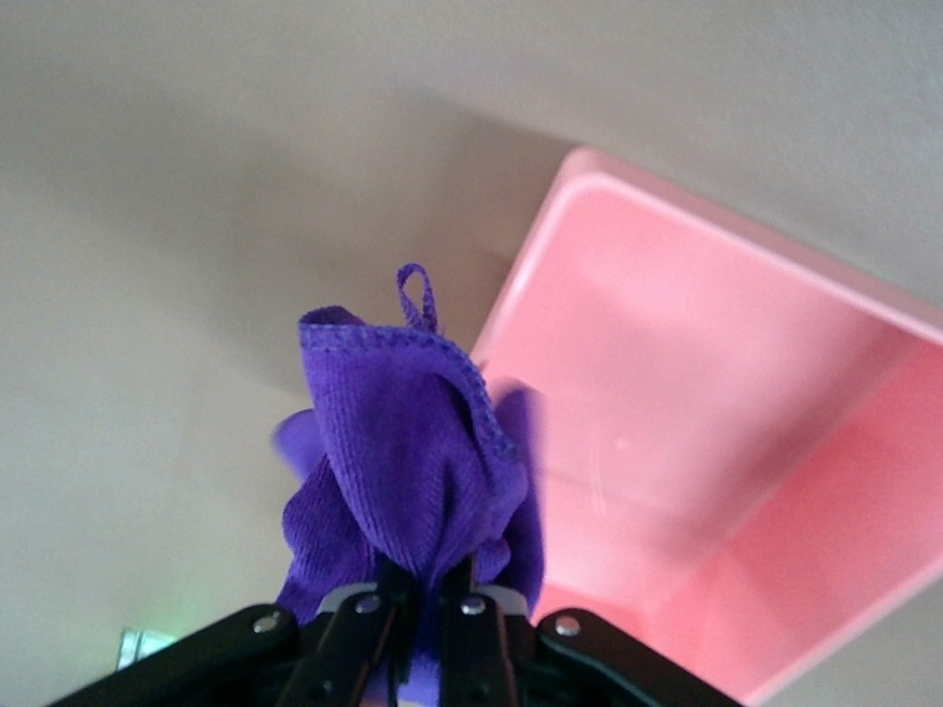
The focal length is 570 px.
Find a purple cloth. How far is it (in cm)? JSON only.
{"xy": [414, 470], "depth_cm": 13.4}
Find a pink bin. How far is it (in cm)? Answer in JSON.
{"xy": [741, 445], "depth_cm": 35.8}
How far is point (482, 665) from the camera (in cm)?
9.3
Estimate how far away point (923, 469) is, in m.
0.284
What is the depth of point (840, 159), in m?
0.269
